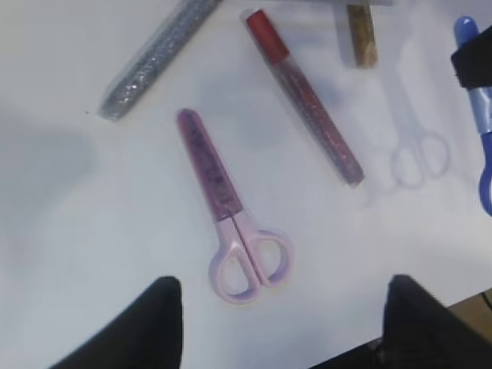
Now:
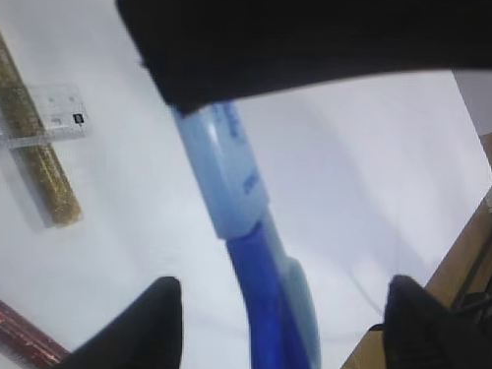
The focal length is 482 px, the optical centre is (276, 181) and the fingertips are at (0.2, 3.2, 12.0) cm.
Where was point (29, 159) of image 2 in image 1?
[353, 15]
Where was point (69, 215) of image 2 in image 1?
[369, 62]
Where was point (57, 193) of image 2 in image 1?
[365, 43]
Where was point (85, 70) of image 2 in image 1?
out of view
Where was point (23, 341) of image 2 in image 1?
[323, 129]
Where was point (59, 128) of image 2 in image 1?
out of view
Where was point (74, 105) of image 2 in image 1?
out of view
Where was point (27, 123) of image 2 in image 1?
out of view
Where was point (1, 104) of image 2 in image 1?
out of view
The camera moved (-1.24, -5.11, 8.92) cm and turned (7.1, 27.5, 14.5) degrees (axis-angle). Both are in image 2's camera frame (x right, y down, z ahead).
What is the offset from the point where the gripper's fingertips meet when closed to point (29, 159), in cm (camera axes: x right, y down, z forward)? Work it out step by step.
Same point in image 1: (353, 15)
Lens distortion: small
With the camera's turn undone = (353, 15) rotated by (-7.1, -27.5, -14.5) degrees = (80, 88)
Shift in y = 88 − 159 = -71 px
Pixels from centre = 88 − 181 = -93 px
Depth = (focal length × move down − pixels from centre × move ahead) / shift = (482 × (-5.11) − (-93) × 8.92) / (-71) = (-2463.02 − (-829.56)) / (-71) = -1633.46 / (-71) = 23.0 cm
Right of the camera = (x − centre x) × depth / focal length = (29 − 276) × 23.0 / 482 = -11.8 cm
Down from the camera = (y − centre y) × depth / focal length = (159 − 181) × 23.0 / 482 = -1.0 cm
Offset = (right, down, depth) − fingertips = (-11.8, -1.0, 23.0) − (0.2, 3.2, 12.0) = (-12.0, -4.2, 11.0) cm
Between the fingers? no
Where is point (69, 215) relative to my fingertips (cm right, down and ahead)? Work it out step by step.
Same point in image 1: (369, 62)
Lens distortion: small
With the camera's turn undone = (369, 62) rotated by (-7.1, -27.5, -14.5) degrees = (109, 131)
Shift in y = 131 − 215 = -84 px
Pixels from centre = 131 − 181 = -50 px
Depth = (focal length × move down − pixels from centre × move ahead) / shift = (482 × (-5.11) − (-50) × 8.92) / (-84) = (-2463.02 − (-446)) / (-84) = -2017.02 / (-84) = 24.0 cm
Right of the camera = (x − centre x) × depth / focal length = (69 − 276) × 24.0 / 482 = -10.3 cm
Down from the camera = (y − centre y) × depth / focal length = (215 − 181) × 24.0 / 482 = 1.7 cm
Offset = (right, down, depth) − fingertips = (-10.3, 1.7, 24.0) − (0.2, 3.2, 12.0) = (-10.5, -1.5, 12.0) cm
Between the fingers? no
